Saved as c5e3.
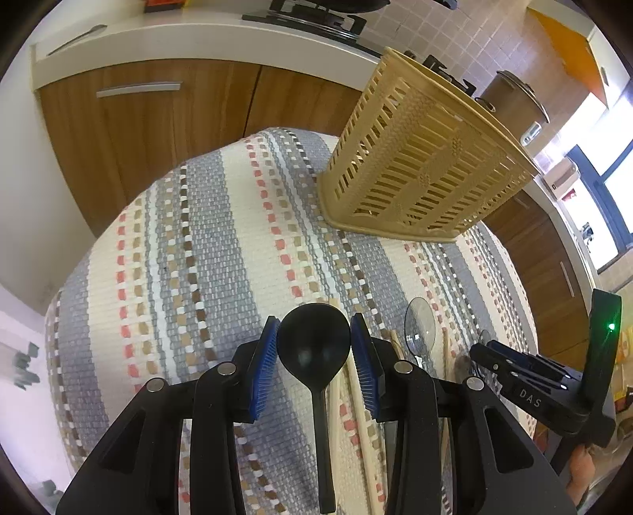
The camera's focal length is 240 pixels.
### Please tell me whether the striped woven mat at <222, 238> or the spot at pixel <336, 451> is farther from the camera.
the striped woven mat at <222, 238>

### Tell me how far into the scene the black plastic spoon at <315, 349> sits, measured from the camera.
10.2 cm

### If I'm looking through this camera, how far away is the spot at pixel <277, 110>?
30.2 cm

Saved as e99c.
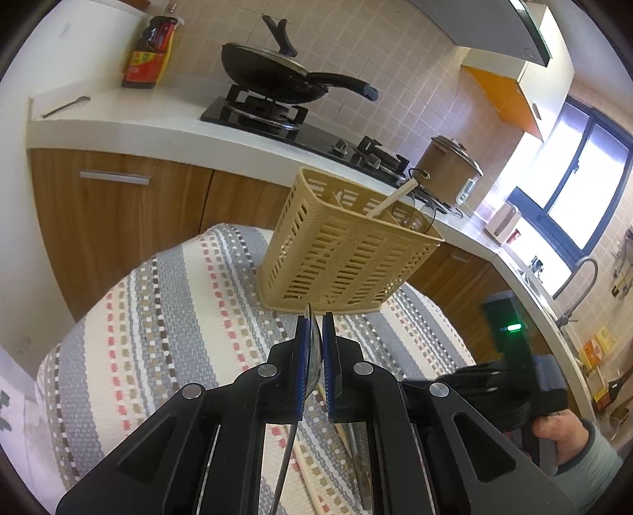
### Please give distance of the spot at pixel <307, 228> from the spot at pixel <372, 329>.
18.6 cm

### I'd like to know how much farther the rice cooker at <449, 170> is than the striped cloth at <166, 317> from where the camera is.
60.8 cm

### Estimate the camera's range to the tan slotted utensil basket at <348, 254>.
23.2 cm

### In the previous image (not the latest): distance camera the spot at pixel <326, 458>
7.6 cm

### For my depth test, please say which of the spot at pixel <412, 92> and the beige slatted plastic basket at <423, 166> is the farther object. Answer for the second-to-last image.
the beige slatted plastic basket at <423, 166>

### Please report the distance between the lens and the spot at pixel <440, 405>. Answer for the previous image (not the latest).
6.1 cm

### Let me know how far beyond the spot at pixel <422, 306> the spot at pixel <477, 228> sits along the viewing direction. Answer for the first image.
10.8 cm

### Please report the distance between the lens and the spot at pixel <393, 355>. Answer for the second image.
29.7 cm

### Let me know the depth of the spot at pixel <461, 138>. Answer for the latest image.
105.6 cm

